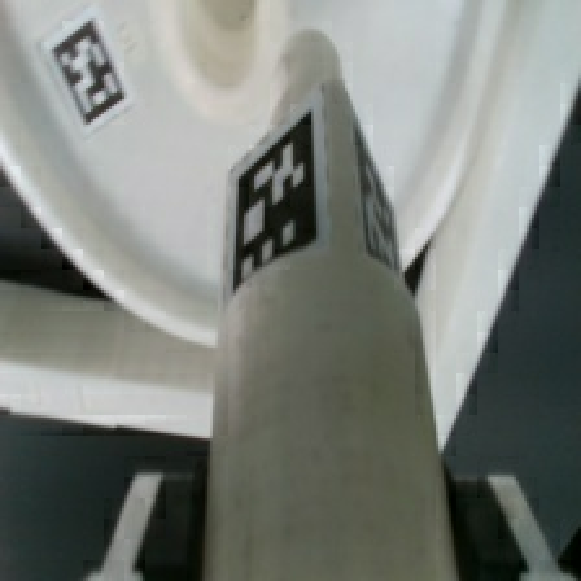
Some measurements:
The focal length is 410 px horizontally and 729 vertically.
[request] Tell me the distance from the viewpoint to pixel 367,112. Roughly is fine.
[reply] 17 centimetres
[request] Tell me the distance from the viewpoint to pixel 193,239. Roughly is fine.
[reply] 20 centimetres
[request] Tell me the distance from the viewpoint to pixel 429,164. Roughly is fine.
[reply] 18 centimetres
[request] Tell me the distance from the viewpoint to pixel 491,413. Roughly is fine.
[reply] 26 centimetres
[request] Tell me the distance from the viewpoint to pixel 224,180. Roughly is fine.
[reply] 18 centimetres
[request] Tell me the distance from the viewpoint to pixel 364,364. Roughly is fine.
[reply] 7 centimetres
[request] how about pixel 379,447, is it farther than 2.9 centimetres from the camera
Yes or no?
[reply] yes
